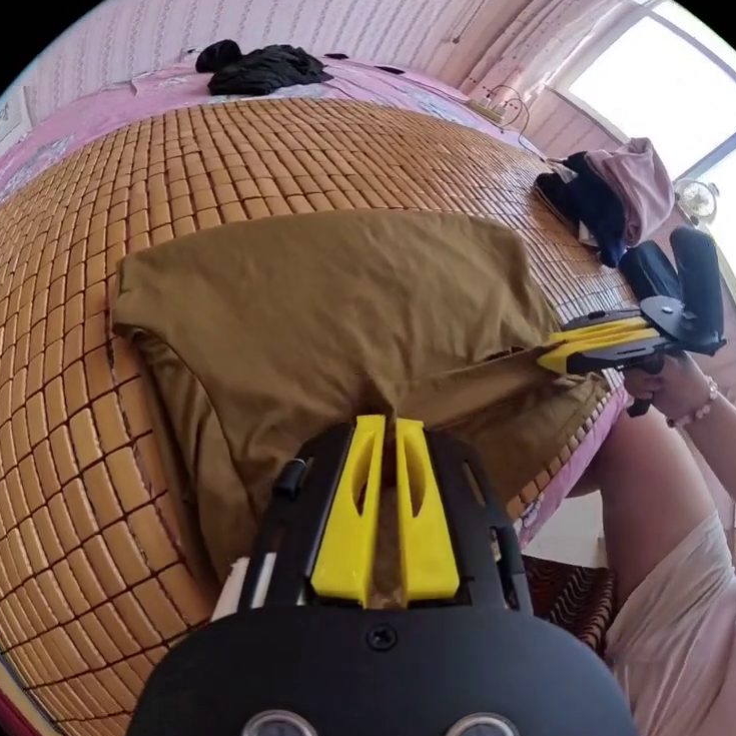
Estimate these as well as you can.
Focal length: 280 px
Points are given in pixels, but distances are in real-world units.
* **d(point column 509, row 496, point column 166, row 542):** 24.4 cm
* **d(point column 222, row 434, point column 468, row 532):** 13.8 cm
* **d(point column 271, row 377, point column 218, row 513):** 8.4 cm
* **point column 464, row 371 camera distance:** 21.3 cm
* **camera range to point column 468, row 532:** 6.4 cm
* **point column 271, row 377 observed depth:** 16.9 cm
